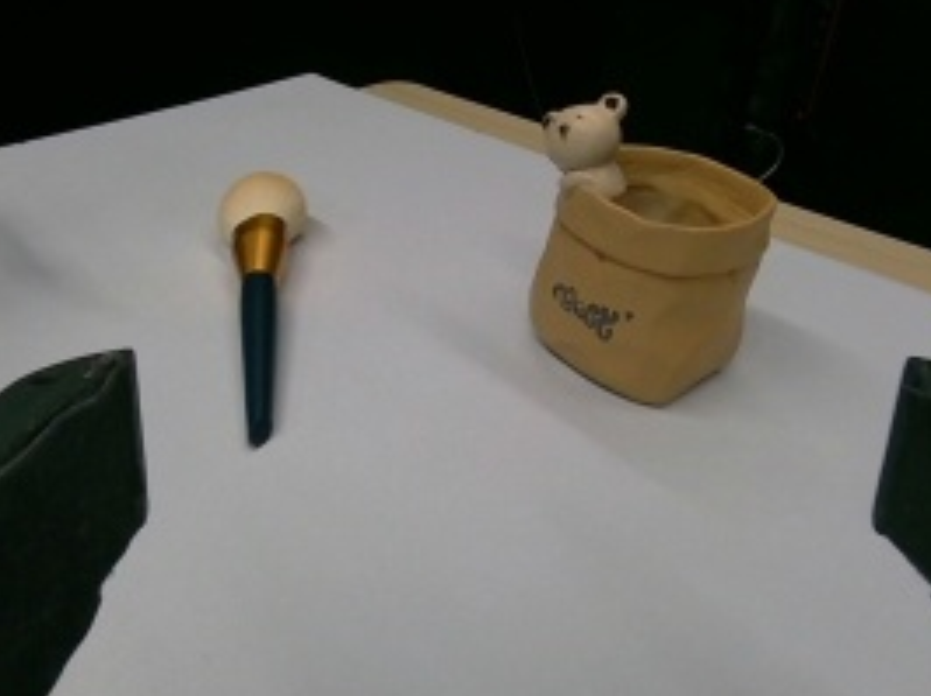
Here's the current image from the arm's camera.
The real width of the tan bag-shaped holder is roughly 7.6 cm.
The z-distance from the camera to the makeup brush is 38.0 cm.
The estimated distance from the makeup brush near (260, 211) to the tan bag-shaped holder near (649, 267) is 20.2 cm.
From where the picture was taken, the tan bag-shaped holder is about 26.3 cm away.
